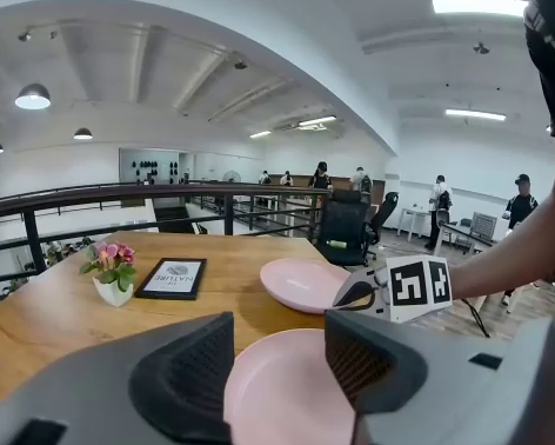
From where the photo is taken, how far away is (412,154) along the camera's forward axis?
3742 mm

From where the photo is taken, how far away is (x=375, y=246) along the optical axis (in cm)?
311.4

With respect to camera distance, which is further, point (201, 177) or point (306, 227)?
point (201, 177)

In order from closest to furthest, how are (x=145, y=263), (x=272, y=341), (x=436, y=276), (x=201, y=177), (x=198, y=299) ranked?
(x=436, y=276) → (x=272, y=341) → (x=198, y=299) → (x=145, y=263) → (x=201, y=177)

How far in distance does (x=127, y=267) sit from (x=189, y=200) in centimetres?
613.3

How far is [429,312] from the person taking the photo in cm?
15.5

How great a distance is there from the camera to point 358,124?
99.33 inches

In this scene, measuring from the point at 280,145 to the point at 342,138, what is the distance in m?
1.96

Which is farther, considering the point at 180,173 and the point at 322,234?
the point at 180,173

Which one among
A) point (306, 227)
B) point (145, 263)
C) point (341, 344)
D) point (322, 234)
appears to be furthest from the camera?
point (306, 227)

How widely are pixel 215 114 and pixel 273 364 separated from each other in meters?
6.20

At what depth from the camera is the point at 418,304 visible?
16.9 centimetres

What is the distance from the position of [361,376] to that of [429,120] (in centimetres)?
562.3

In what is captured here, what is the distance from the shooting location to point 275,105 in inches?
172.77

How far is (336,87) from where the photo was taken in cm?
175.7

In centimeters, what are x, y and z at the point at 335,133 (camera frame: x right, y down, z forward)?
(172.9, -266.6, 488.3)

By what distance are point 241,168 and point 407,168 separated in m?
4.73

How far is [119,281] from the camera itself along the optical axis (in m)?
0.27

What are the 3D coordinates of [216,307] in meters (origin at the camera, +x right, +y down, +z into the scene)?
(-0.134, 0.188, 0.357)

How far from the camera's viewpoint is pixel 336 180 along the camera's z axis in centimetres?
498.3

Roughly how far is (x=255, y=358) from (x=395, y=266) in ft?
0.79

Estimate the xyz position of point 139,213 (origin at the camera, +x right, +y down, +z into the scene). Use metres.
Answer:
(-3.521, -0.253, 3.872)

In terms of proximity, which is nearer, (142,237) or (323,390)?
(323,390)
